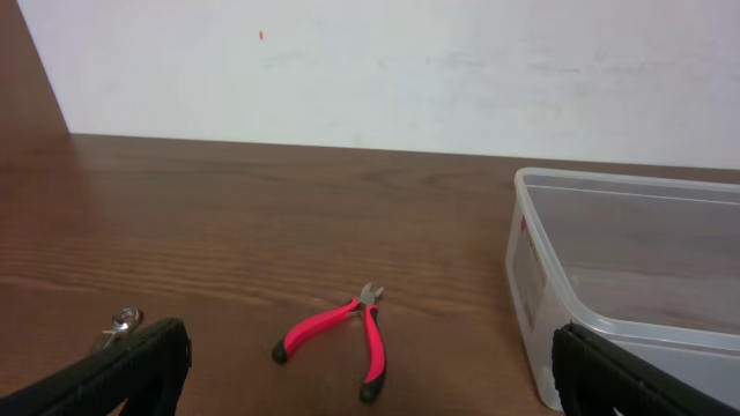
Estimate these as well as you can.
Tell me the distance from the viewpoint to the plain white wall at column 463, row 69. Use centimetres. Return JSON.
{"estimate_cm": 52.9}
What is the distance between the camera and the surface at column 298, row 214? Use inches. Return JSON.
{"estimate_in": 17.4}
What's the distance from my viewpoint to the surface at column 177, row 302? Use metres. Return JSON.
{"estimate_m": 0.320}
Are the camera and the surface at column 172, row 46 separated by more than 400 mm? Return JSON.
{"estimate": true}
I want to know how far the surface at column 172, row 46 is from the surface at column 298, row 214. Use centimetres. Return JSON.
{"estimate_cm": 33.5}
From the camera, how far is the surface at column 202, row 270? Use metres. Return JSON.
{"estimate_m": 0.353}
